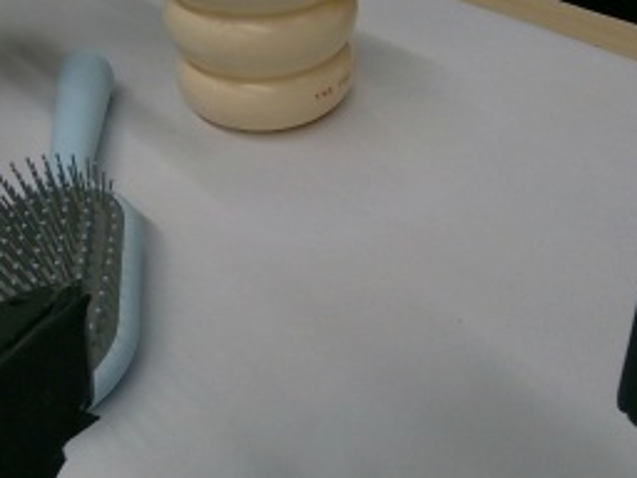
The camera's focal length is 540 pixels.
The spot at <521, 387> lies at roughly 19.5 cm from the camera.
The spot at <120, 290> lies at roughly 20.9 cm from the camera.
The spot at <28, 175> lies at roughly 27.8 cm from the camera.
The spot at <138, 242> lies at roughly 23.6 cm from the camera.
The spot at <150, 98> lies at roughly 32.6 cm from the camera.
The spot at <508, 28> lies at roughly 37.9 cm from the camera.
